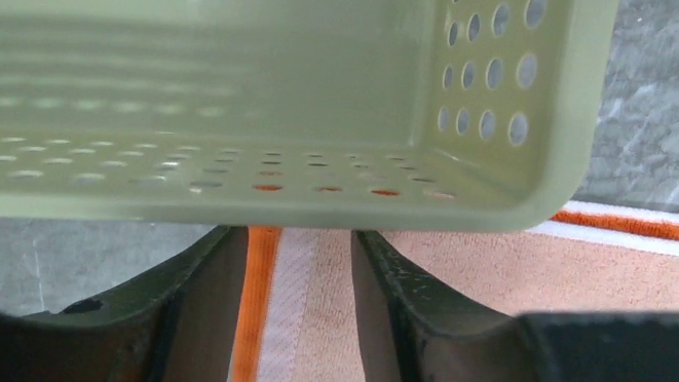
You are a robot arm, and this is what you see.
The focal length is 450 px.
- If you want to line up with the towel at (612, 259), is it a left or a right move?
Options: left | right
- right
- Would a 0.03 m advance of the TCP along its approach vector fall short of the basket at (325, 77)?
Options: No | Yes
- Yes
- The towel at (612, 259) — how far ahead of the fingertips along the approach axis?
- 14 mm
